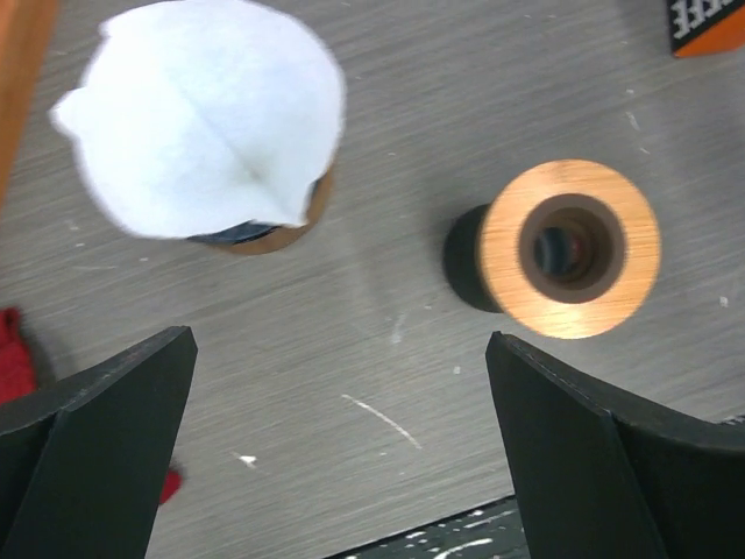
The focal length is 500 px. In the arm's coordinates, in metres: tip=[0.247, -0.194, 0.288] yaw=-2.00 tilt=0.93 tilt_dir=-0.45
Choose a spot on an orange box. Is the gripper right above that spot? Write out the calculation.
Orange box: pixel (714, 26)
Spot straight below the gripper: (335, 321)
Gap right in the image ~ 0.285 m
Gap up in the image ~ 0.222 m
Image right, in the arm's axes = (cos(yaw), sin(yaw)) = (cos(-2.00), sin(-2.00)) = (-0.416, -0.909)
Image up, in the arm's axes = (-sin(yaw), cos(yaw)) = (0.909, -0.416)
Move = gap right * image right + gap up * image up = 0.285 * (-0.416, -0.909) + 0.222 * (0.909, -0.416) = (0.083, -0.351) m
Target = tip + move = (0.247, -0.194) + (0.083, -0.351) = (0.330, -0.545) m
Length of the move = sqrt(0.083**2 + (-0.351)**2) = 0.361 m
Lined up (within 0.02 m)? 0.361 >= 0.02, so no
